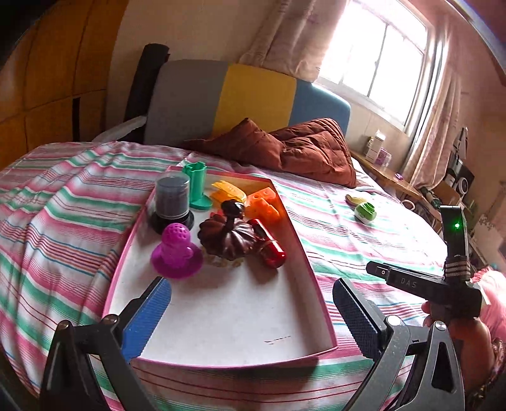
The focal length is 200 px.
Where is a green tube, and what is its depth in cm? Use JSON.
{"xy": [198, 187], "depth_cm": 27.2}
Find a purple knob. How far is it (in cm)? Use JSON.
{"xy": [175, 253], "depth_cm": 17.6}
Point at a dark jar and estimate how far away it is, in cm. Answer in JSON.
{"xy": [172, 199], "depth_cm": 20.4}
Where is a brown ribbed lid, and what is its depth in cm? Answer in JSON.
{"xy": [228, 236], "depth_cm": 19.7}
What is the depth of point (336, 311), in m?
0.192
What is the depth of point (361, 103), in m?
1.134
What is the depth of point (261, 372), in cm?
12.6
